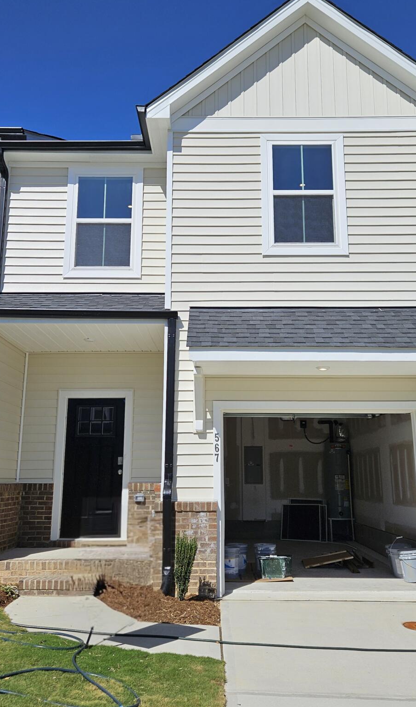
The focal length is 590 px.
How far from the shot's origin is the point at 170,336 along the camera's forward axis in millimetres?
7699

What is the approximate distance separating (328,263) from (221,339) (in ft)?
7.12

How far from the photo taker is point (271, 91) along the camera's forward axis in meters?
8.52

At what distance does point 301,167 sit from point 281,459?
743 cm

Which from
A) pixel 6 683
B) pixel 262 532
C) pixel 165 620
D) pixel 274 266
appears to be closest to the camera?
pixel 6 683

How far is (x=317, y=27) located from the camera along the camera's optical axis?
867 centimetres

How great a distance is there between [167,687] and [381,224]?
6305mm

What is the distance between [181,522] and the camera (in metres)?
7.28

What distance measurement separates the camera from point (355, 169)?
8.27 metres

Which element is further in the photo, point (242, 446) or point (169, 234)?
point (242, 446)

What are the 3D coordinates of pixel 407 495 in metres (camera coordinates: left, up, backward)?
(-3.16, -2.25, -9.27)

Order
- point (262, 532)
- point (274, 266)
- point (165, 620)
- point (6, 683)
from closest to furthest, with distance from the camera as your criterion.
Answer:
point (6, 683), point (165, 620), point (274, 266), point (262, 532)

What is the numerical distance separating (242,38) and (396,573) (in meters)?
8.06

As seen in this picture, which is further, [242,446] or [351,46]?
[242,446]

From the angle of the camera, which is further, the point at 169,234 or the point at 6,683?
the point at 169,234

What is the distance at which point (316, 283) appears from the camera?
8.01 meters

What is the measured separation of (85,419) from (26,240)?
116 inches

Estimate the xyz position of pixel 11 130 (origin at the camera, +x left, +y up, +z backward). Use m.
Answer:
(3.14, 3.56, -9.35)

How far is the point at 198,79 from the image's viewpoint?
8.32 metres

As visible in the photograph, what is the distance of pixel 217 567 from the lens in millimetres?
7274

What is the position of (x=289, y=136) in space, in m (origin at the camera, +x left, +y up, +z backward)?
(-1.17, 3.12, -8.35)

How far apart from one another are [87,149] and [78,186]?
22.8 inches

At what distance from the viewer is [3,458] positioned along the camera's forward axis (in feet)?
28.3
